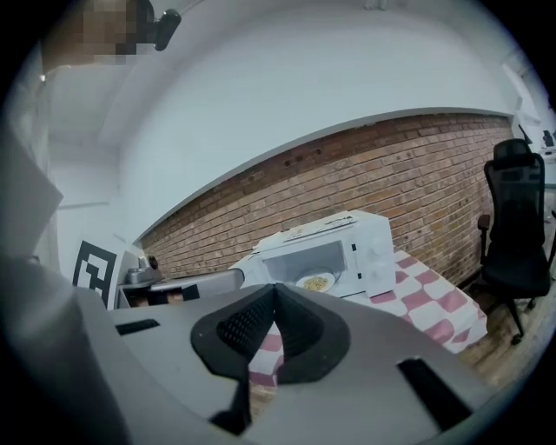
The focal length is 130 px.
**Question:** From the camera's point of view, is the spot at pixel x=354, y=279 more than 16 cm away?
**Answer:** yes

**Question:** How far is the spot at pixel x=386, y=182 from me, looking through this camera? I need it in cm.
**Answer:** About 59.3 cm.

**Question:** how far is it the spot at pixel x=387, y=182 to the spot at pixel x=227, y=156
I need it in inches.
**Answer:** It's about 36.0 in.

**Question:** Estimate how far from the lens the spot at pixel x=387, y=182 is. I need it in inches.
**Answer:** About 23.2 in from the camera.

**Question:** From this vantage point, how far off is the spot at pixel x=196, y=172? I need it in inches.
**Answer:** Around 29.9 in.

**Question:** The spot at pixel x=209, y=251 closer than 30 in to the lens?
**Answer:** no

